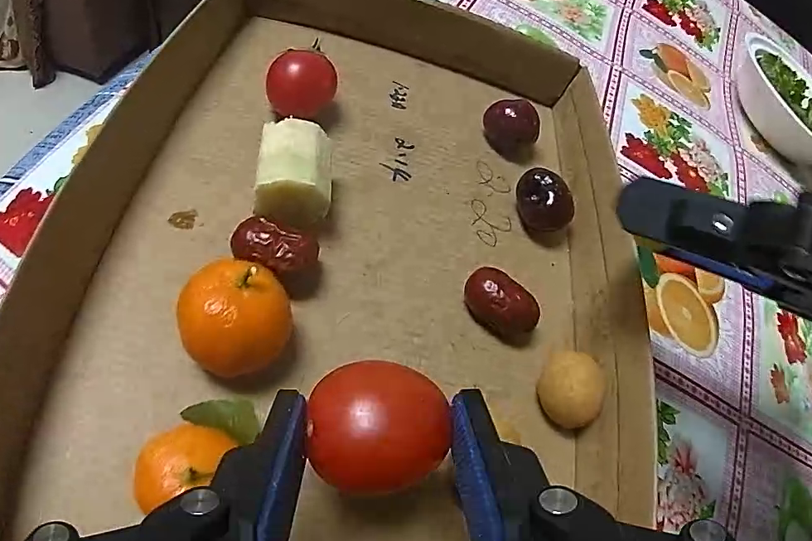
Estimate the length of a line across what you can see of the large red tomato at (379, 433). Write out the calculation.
Actual span ≈ 3.1 cm
Opposite edges: (379, 359), (379, 495)
Apparent span = 495 - 359 = 136 px
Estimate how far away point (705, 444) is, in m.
0.194
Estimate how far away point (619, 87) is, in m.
0.328
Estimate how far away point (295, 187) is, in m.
0.173
